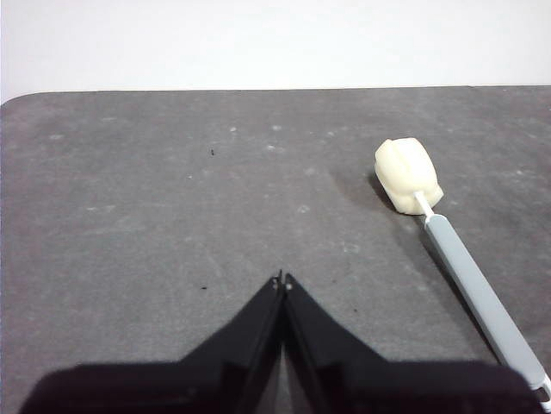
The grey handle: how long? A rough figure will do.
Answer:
around 0.15 m
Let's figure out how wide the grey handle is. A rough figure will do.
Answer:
around 0.02 m
